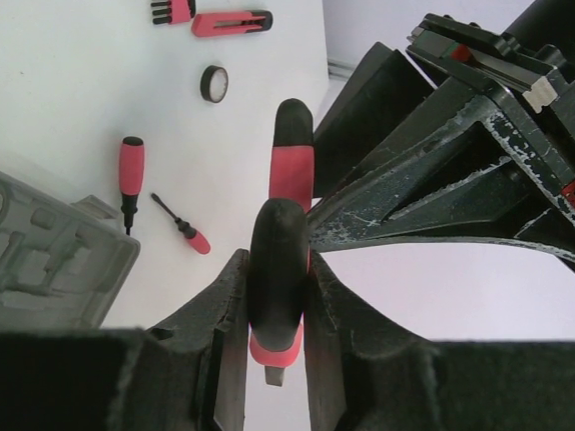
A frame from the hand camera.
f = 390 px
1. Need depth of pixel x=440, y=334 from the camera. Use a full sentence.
The distance between the camera and pixel x=440, y=334 comes out to 68.4 cm.
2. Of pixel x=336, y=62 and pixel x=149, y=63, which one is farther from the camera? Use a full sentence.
Checking pixel x=149, y=63 against pixel x=336, y=62, the farther from the camera turns out to be pixel x=336, y=62.
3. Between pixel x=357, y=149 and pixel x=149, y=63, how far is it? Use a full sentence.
The segment joining pixel x=149, y=63 and pixel x=357, y=149 has a length of 27.2 cm.
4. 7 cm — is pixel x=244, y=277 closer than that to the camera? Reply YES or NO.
NO
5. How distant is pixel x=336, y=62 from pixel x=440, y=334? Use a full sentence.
From pixel x=440, y=334 to pixel x=336, y=62 it is 62.9 cm.
